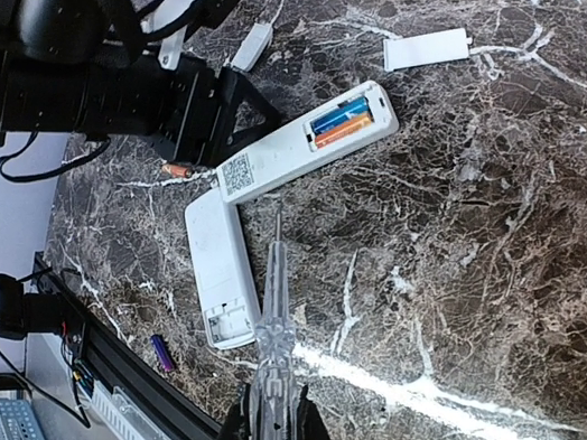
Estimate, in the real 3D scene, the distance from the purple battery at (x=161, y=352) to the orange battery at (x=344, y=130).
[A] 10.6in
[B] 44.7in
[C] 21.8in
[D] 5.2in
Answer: [A] 10.6in
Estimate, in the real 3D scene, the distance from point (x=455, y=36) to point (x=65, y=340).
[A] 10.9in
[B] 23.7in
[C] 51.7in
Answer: [B] 23.7in
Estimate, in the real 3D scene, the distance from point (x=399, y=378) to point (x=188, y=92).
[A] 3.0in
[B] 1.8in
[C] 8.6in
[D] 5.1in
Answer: [C] 8.6in
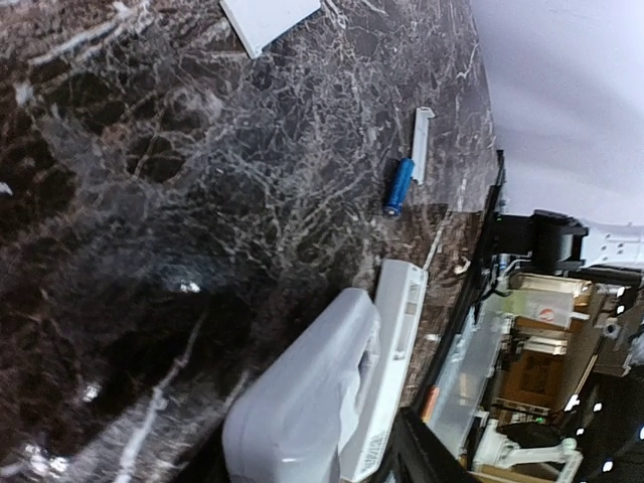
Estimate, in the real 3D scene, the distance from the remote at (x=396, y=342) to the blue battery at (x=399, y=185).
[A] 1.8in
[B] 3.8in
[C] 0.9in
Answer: [B] 3.8in
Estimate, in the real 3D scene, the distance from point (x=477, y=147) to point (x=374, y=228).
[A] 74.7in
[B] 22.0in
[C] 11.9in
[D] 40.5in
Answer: [C] 11.9in
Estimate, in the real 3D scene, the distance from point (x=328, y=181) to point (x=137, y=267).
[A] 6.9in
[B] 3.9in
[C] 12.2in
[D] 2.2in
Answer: [B] 3.9in
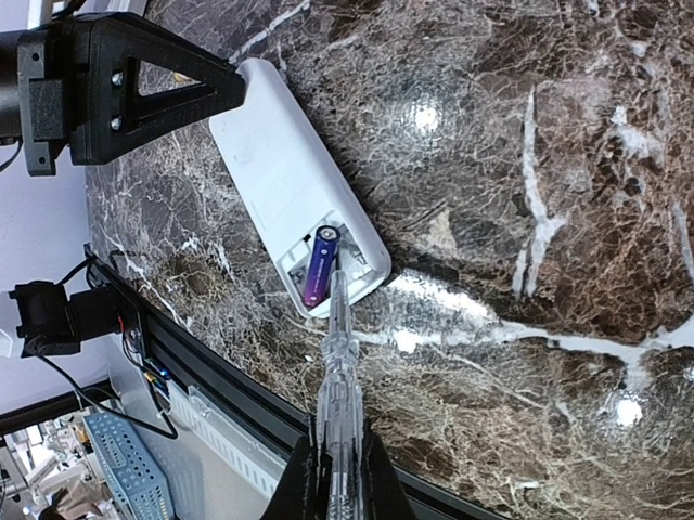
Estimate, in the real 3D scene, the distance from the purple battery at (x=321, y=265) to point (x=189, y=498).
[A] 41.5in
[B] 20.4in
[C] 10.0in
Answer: [B] 20.4in
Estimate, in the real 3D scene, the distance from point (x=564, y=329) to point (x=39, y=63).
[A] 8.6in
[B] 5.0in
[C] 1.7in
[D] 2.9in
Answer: [A] 8.6in
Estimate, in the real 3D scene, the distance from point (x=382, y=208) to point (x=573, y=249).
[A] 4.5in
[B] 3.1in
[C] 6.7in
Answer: [B] 3.1in
